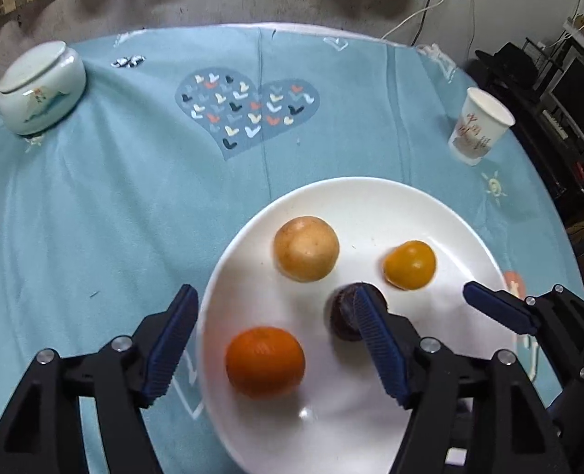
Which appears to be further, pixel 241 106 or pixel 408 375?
pixel 241 106

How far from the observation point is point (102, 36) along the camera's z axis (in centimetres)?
61.1

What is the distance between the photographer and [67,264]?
7.07 inches

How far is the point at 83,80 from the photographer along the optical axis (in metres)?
0.253

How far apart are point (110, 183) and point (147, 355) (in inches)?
8.33

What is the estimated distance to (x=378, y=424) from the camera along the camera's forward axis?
16.7 centimetres

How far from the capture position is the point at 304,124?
291 mm

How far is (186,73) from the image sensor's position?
0.297 metres

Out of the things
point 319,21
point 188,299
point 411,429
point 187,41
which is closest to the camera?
point 411,429

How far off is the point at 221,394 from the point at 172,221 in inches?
5.43

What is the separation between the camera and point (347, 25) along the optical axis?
30.73 inches

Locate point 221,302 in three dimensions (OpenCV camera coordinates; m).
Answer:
(-0.043, 0.041, 0.169)

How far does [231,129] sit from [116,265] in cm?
17.5

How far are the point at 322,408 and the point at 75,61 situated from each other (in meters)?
0.451

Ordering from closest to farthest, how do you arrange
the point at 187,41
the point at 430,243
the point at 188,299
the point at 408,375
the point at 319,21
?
the point at 408,375, the point at 188,299, the point at 430,243, the point at 187,41, the point at 319,21

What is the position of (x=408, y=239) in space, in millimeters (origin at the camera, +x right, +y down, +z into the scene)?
(103, 3, 235)

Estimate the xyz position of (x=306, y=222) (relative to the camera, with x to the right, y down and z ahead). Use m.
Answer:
(0.010, -0.009, 0.192)

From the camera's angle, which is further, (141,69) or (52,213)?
(141,69)

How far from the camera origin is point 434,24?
2.457 feet

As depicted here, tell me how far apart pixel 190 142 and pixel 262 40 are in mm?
228

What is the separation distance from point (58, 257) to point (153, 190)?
107 mm

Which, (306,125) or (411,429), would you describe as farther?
(306,125)

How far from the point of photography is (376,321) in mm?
98
